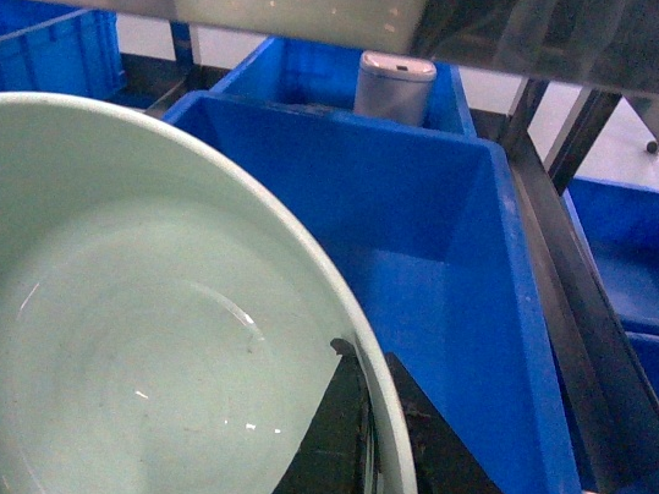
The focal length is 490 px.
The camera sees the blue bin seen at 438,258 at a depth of 63.9 cm.
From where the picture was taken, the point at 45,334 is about 11.3 cm away.
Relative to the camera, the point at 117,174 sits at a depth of 9.3 cm.
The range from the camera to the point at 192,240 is 10.6 cm.
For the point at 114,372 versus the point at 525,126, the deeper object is the point at 525,126.
